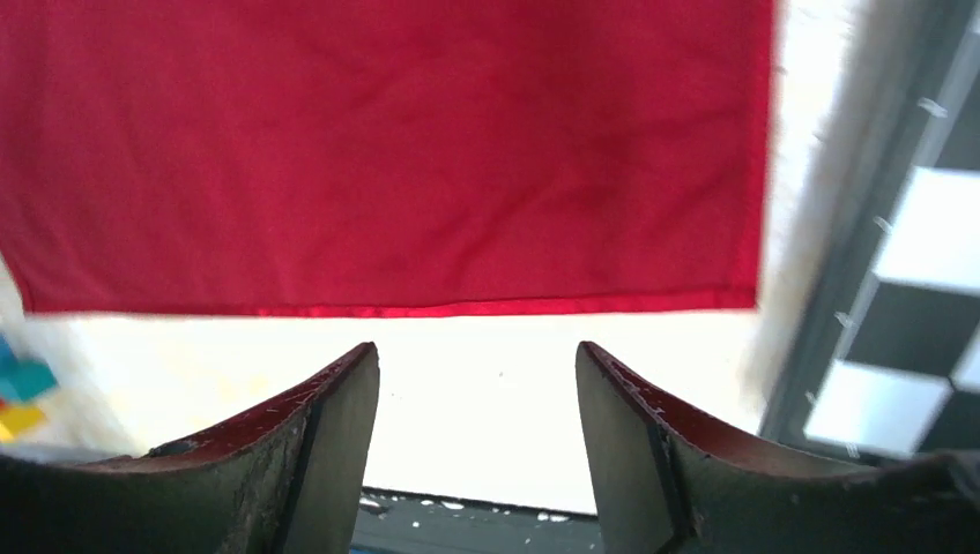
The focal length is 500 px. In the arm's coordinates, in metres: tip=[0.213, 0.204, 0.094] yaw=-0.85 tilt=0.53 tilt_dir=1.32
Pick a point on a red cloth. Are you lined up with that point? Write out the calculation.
Red cloth: at (369, 158)
Where the gripper would land: (538, 253)
Error right in the picture ≈ -0.079 m
Error up in the picture ≈ 0.036 m
Picture right, in the arm's axes = (cos(yaw), sin(yaw)) = (cos(-0.85), sin(-0.85)) = (0.660, -0.751)
Picture up, in the arm's axes = (-sin(yaw), cos(yaw)) = (0.751, 0.660)
Move = error right × picture right + error up × picture up = -0.079 × (0.660, -0.751) + 0.036 × (0.751, 0.660) = (-0.025, 0.083) m
Target = tip + move = (0.213, 0.204) + (-0.025, 0.083) = (0.188, 0.287) m
Distance to move = √((-0.025)² + 0.083²) = 0.087 m
Lined up (within 0.02 m)? 0.087 ≥ 0.02, so no
